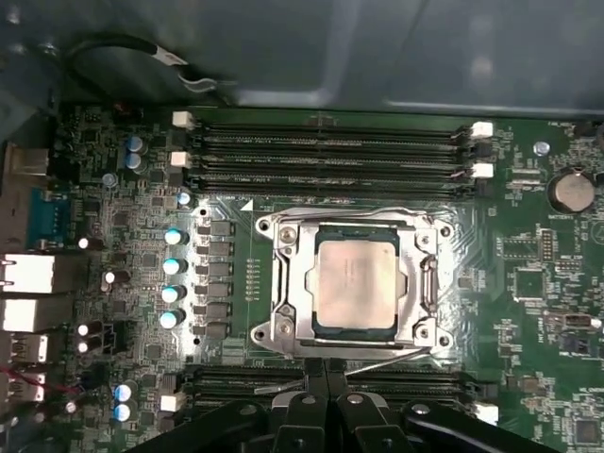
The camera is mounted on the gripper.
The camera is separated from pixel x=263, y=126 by 19 cm.
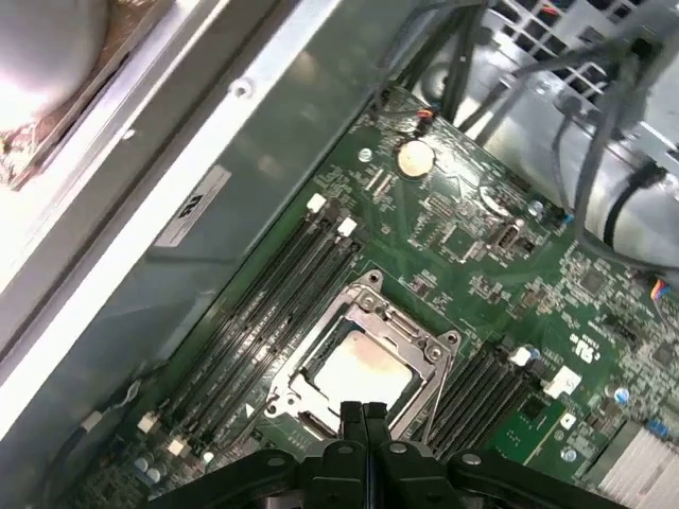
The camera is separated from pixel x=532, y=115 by 25 cm.
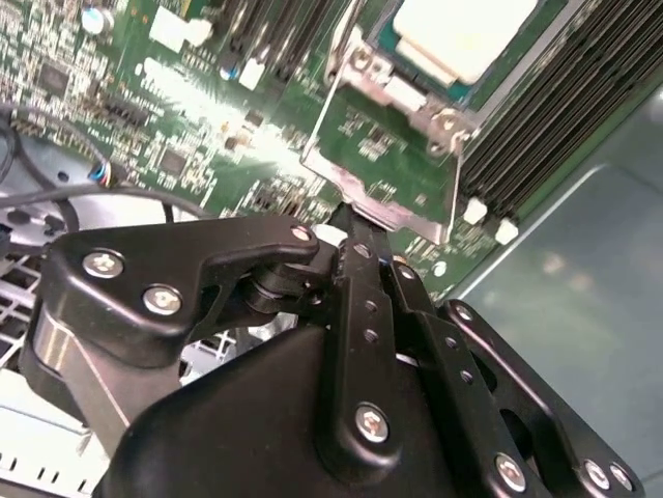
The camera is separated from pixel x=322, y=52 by 17 cm.
